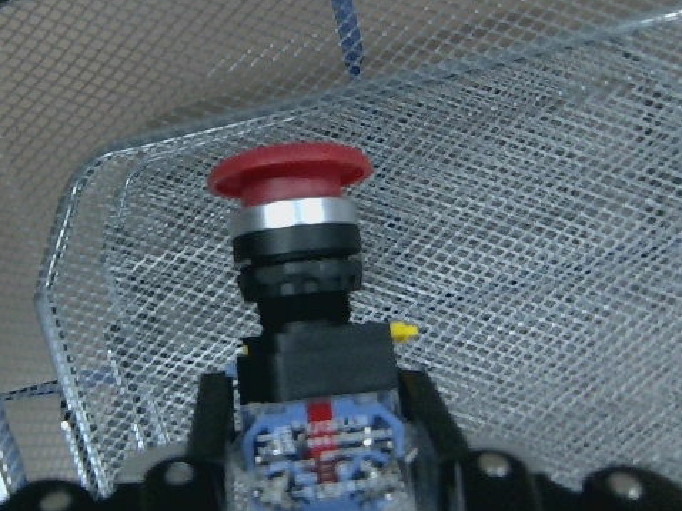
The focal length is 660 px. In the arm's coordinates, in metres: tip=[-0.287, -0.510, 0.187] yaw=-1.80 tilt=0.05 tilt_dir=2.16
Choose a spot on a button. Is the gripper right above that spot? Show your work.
Button: pixel (288, 176)
Where the gripper would land: (315, 416)
Gap right in the image ≈ -0.006 m
Gap up in the image ≈ 0.059 m
Image right, in the arm's axes = (cos(yaw), sin(yaw)) = (cos(-1.80), sin(-1.80)) = (-0.227, -0.974)
Image up, in the arm's axes = (-sin(yaw), cos(yaw)) = (0.974, -0.227)
Move = gap right × image right + gap up × image up = -0.006 × (-0.227, -0.974) + 0.059 × (0.974, -0.227) = (0.059, -0.008) m
Goal = tip + move = (-0.287, -0.510) + (0.059, -0.008) = (-0.228, -0.518) m
Length of the move = √(0.059² + (-0.008)²) = 0.060 m
Lined up (within 0.02 m)? 0.060 ≥ 0.02, so no
